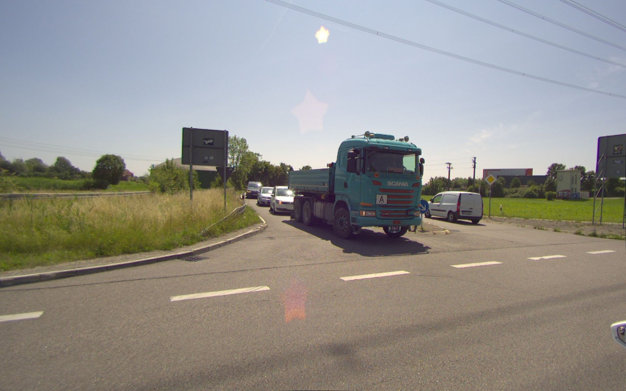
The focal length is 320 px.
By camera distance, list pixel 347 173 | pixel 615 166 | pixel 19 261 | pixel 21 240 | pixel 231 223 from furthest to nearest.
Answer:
pixel 615 166
pixel 231 223
pixel 347 173
pixel 21 240
pixel 19 261

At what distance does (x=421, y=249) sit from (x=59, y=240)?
9015 millimetres

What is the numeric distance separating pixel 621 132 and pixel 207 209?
2422 centimetres

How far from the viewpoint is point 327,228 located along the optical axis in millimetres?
12675

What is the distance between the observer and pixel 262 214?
55.8ft

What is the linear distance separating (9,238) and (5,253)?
43cm

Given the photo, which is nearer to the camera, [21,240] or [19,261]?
[19,261]

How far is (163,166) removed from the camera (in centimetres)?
4095

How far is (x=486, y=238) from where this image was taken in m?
11.9

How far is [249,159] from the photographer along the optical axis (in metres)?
66.6

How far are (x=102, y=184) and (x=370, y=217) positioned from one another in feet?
238

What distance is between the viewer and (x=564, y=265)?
300 inches

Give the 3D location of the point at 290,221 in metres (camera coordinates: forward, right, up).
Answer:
(14.87, -1.14, -1.03)

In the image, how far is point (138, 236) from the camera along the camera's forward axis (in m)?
7.96

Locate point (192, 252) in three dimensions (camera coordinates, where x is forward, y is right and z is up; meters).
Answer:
(7.97, -3.05, -1.31)

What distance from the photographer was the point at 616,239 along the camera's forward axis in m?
12.8

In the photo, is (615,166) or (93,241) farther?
(615,166)

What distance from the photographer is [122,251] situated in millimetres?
7513

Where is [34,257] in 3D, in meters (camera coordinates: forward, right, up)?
(6.25, -5.48, -1.12)

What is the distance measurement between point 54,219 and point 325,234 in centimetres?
794

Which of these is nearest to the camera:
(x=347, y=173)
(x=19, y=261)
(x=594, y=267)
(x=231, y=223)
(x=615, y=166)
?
(x=19, y=261)

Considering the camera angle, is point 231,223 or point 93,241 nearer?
point 93,241

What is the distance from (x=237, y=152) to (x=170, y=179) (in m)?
24.7
